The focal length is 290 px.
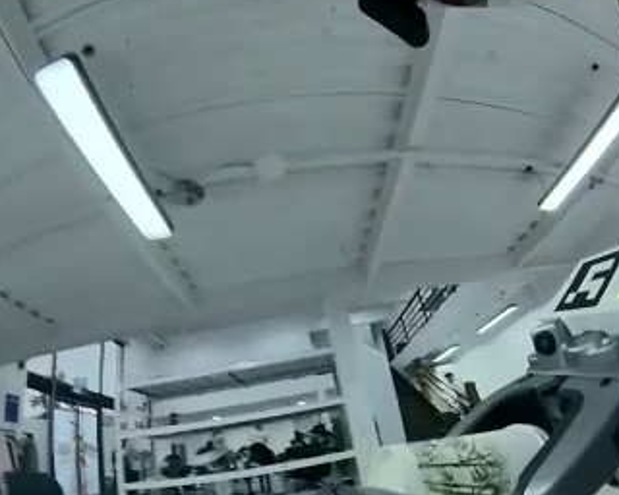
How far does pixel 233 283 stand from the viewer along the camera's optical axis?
3.236m

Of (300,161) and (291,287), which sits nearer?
(300,161)

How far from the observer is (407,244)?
3.176 m

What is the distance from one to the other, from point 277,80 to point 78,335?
3.503 m

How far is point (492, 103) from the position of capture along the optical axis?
73.12 inches

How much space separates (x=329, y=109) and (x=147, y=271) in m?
2.179

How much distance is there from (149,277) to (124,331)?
895mm

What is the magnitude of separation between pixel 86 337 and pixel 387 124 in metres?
3.826

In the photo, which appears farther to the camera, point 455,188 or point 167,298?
point 167,298

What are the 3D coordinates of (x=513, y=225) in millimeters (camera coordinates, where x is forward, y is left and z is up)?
(3091, -2386, 397)

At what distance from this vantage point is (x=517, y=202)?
2.767 meters

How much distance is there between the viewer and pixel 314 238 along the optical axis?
113.01 inches

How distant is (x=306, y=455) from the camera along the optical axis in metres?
1.938

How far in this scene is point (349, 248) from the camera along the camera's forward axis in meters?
3.095

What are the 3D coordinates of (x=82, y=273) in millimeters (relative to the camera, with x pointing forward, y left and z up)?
(2515, 2204, -117)

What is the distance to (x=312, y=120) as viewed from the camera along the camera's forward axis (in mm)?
1901

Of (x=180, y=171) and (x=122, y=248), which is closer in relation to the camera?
(x=180, y=171)

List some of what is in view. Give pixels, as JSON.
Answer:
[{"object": "cup", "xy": [463, 474]}]
